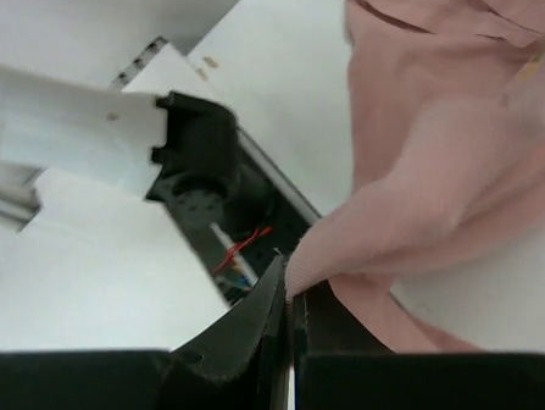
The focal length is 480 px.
[request] I'm trying to tell which is farther from the camera, the surface at column 189, row 4 or the surface at column 343, row 104.
[reply] the surface at column 189, row 4
[request] What's the depth of the surface at column 124, row 46 in this frame in millimetres?
[reply] 666 mm
[request] Between the surface at column 124, row 46 and the surface at column 343, row 104, how far is it in millimetres?
[reply] 346 mm
[request] Taking depth into account, what's the distance between the surface at column 129, row 249 and the surface at column 189, row 4 in millimetres?
[reply] 345 mm
[request] Looking at this photo, what's the depth of the surface at column 129, row 249 in millimetres?
[reply] 560 mm
[request] What's the camera's distance to the surface at column 24, row 270 in millimetres?
[reply] 645 mm
